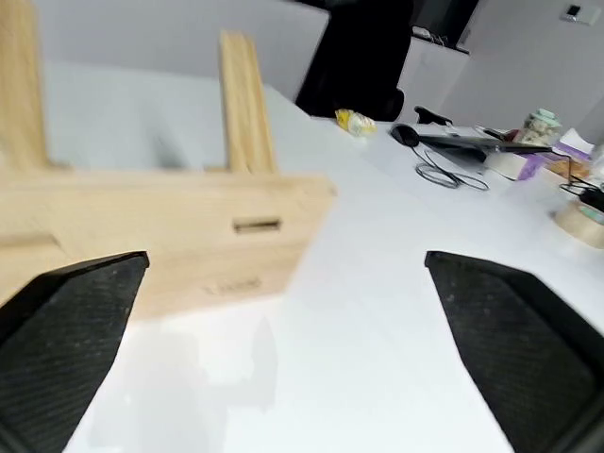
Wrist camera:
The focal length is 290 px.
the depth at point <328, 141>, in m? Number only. 0.652
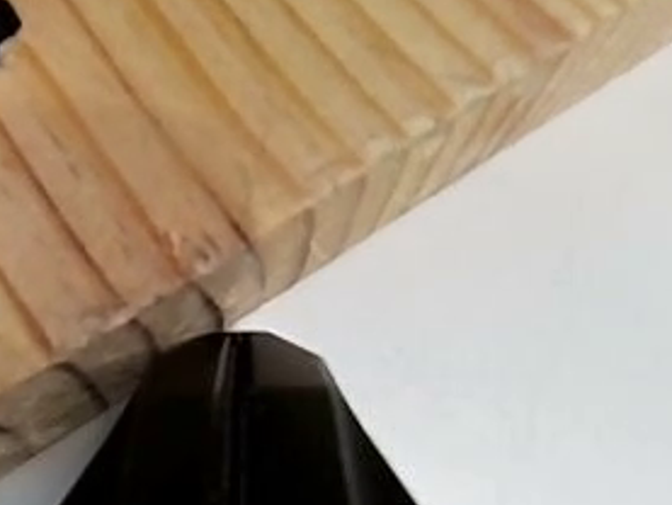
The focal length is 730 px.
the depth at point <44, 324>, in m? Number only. 0.082
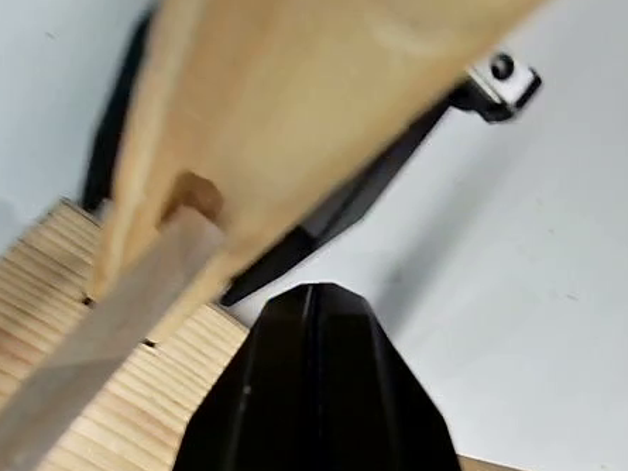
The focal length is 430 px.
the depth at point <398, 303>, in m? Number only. 0.286
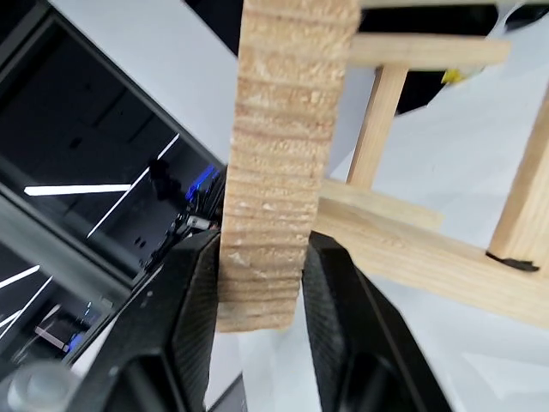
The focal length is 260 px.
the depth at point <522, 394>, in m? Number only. 0.197
